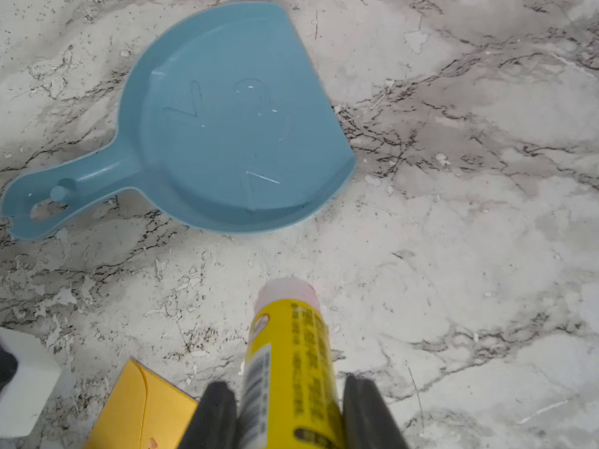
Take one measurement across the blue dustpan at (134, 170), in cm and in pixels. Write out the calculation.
Physical span ≈ 20.6 cm
Edges: (10, 230), (319, 83)
Span in pixels = sqrt((319 - 10)^2 + (230 - 83)^2) = 342 px
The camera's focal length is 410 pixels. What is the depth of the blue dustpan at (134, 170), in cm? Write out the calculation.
Distance = focal length * physical span / span in pixels = 410 * 20.6 / 342 = 24.7 cm
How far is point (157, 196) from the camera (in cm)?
24.5
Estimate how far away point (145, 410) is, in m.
0.243
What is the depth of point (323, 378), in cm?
8.3
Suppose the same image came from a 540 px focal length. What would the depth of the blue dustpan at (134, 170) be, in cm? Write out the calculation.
Distance = focal length * physical span / span in pixels = 540 * 20.6 / 342 = 32.5 cm
